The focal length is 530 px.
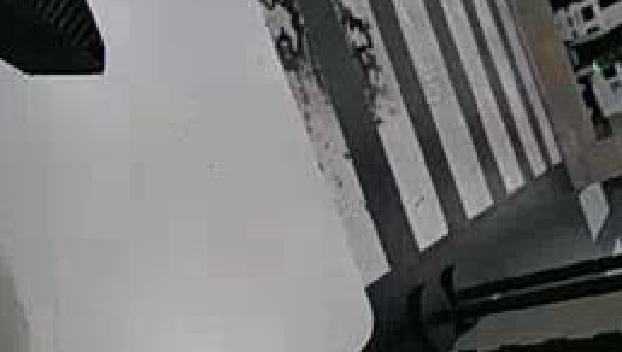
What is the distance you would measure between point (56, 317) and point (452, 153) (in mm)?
3019

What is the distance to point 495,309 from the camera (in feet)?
6.893

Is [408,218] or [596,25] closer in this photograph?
[408,218]

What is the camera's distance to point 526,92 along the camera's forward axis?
531.9cm

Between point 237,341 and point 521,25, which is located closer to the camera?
point 237,341

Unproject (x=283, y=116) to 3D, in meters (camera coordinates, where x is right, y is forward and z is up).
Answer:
(-0.030, 0.561, 0.062)

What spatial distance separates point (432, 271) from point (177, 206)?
7.220 feet

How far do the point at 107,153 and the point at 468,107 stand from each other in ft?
11.659

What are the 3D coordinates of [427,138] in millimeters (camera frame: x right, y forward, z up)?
(641, 2923, 201)

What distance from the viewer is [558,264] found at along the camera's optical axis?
170.12 inches

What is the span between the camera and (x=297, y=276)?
49.9 centimetres

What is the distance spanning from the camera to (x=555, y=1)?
818.7cm

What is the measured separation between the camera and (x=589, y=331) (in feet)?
6.875

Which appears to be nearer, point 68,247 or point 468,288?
point 68,247

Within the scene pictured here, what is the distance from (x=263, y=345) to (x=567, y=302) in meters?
2.615

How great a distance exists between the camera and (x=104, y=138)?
379 mm

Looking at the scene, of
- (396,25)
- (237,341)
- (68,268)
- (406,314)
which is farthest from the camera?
(396,25)

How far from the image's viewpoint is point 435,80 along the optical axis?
3298 mm

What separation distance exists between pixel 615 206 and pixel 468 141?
6.029 metres

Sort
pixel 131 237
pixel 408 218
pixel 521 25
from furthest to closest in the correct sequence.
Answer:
pixel 521 25 → pixel 408 218 → pixel 131 237

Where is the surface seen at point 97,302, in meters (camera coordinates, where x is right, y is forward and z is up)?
(-0.139, 0.331, -0.082)

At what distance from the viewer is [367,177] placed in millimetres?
2249

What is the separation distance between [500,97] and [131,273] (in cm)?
446.9
